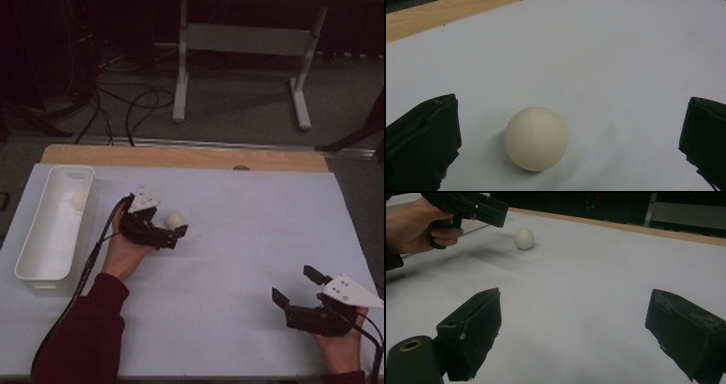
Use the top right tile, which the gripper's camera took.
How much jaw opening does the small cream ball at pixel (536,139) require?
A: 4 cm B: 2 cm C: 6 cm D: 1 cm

A

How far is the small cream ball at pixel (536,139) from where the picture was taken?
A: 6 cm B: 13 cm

B

